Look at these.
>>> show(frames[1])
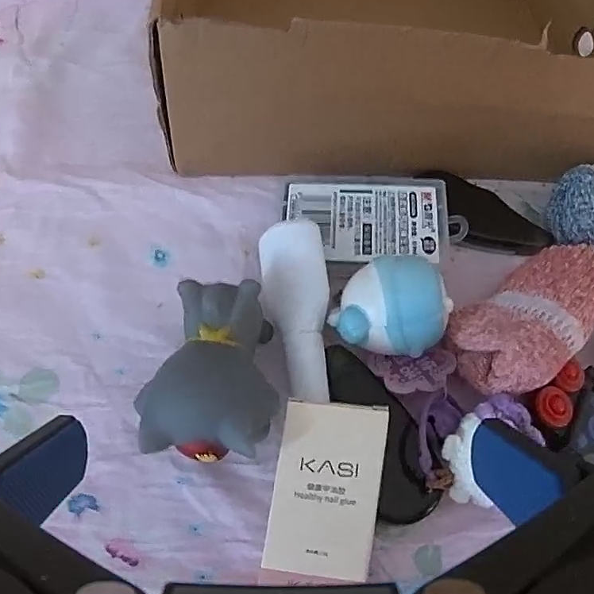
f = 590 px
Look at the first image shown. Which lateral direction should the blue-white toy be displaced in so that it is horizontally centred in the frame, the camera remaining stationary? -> Left.
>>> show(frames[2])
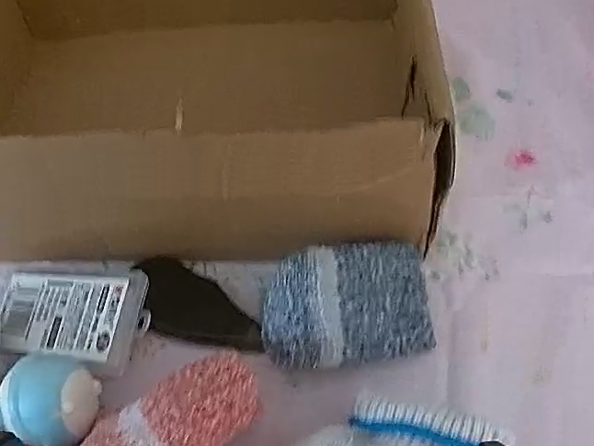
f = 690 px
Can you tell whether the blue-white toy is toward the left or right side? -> Left.
